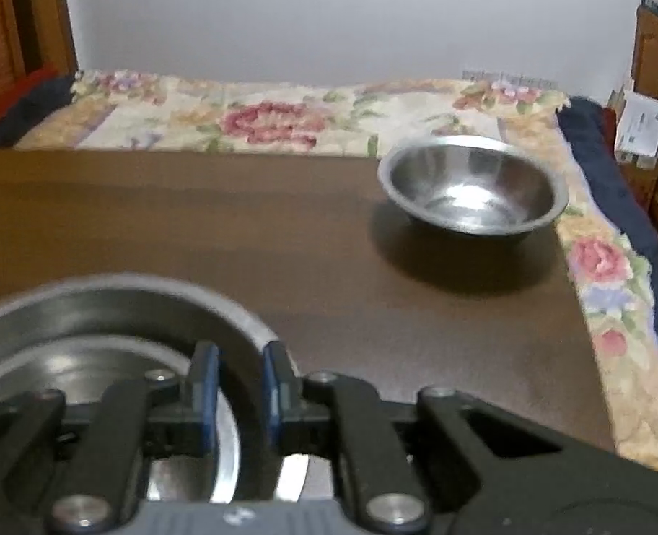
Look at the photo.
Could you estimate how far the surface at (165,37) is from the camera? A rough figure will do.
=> roughly 85 in
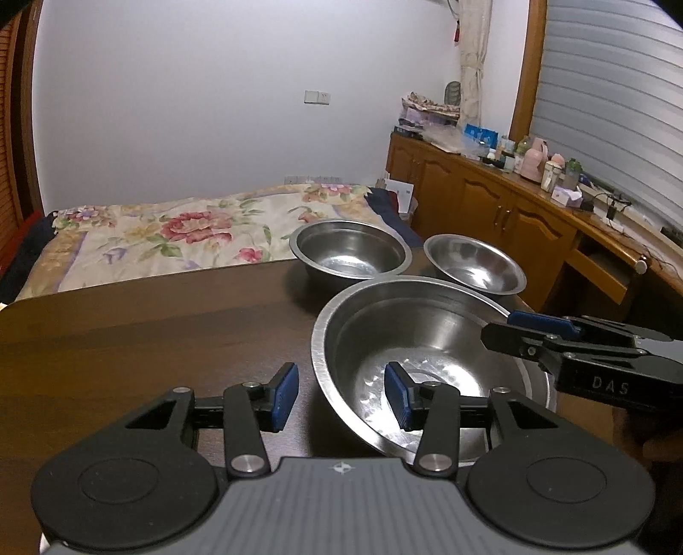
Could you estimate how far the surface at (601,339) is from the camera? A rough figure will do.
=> roughly 7 in
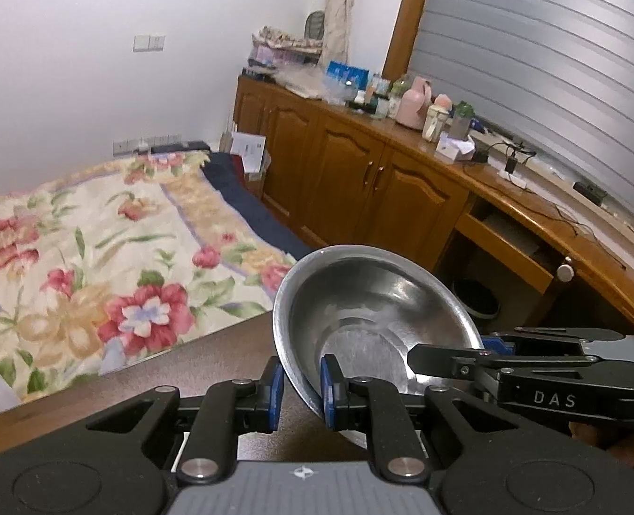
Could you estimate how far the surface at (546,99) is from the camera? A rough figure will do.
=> roughly 45 in
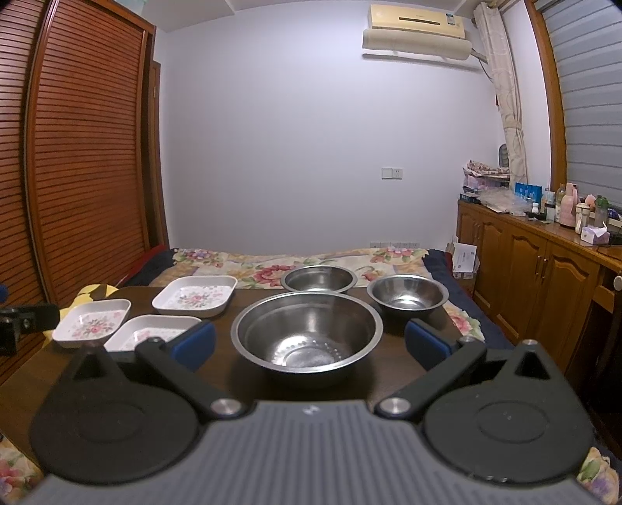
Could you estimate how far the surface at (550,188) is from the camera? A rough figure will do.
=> roughly 54 in
